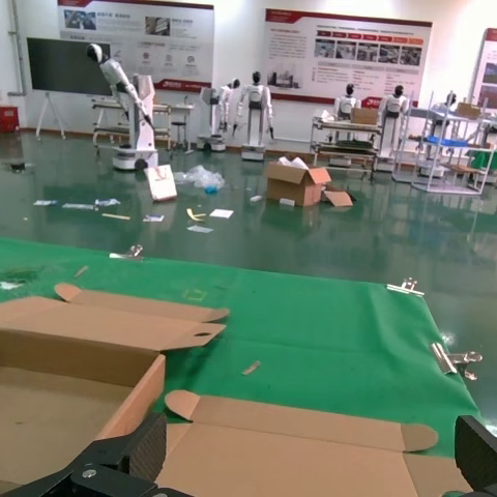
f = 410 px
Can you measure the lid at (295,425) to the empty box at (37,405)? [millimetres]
That's roughly 288 millimetres.
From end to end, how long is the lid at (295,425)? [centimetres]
I'd say 30.3 centimetres.
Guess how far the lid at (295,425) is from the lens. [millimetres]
That's 455 millimetres.
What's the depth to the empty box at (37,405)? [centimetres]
Roughly 44.6 centimetres.
